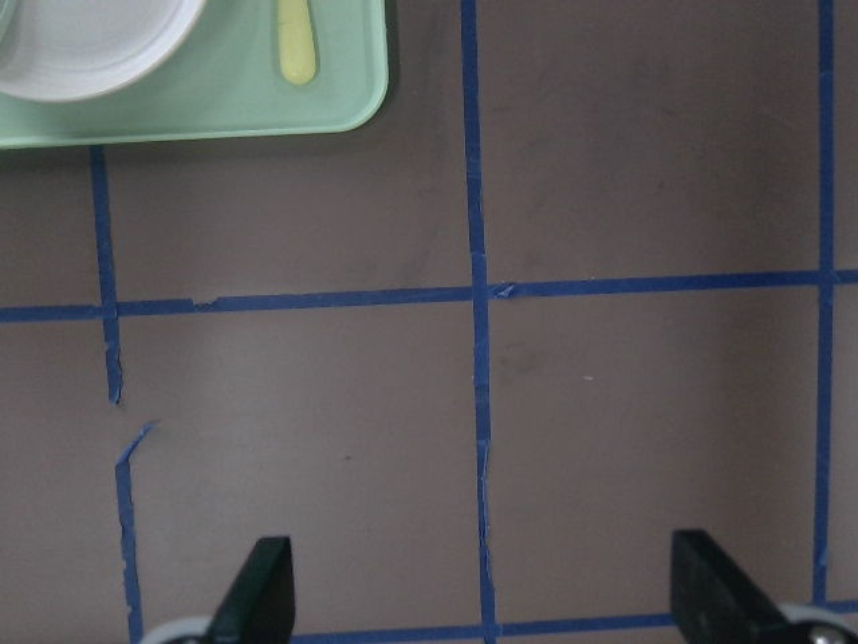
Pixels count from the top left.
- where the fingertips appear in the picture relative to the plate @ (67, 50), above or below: below
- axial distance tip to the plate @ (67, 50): 25.0 centimetres
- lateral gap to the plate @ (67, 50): 24.4 centimetres to the left
